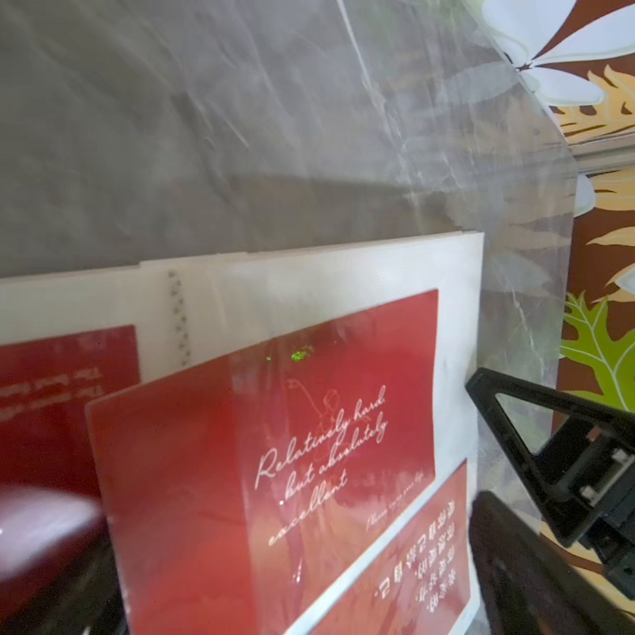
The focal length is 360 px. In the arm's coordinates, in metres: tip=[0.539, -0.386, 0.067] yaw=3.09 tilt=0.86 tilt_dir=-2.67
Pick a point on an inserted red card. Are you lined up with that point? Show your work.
Inserted red card: at (265, 457)
Where the gripper would land if it went straight down: (270, 487)
Error right in the picture ≈ -0.001 m
Error up in the picture ≈ 0.009 m
Picture right, in the arm's axes = (cos(yaw), sin(yaw)) = (cos(3.09), sin(3.09)) = (-0.999, 0.052)
Picture up, in the arm's axes = (-sin(yaw), cos(yaw)) = (-0.052, -0.999)
Move = error right · picture right + error up · picture up = -0.001 · (-0.999, 0.052) + 0.009 · (-0.052, -0.999) = (0.001, -0.009) m
Target = tip + move = (0.539, -0.386) + (0.001, -0.009) = (0.540, -0.395) m
Length of the move = √(0.001² + (-0.009)²) = 0.009 m
Lined up (within 0.02 m)? 0.009 < 0.02, so yes
